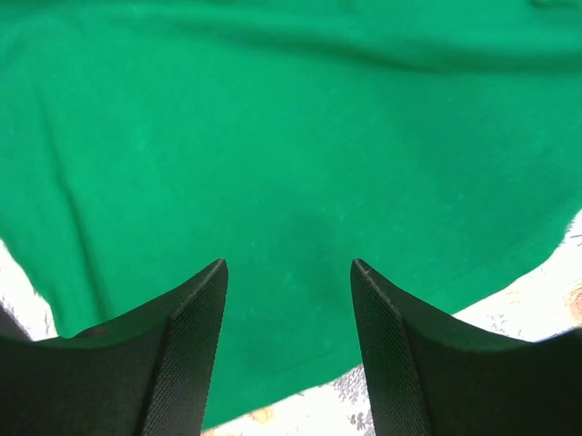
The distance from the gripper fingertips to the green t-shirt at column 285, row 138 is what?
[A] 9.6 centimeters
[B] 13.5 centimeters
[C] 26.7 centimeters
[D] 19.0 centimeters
B
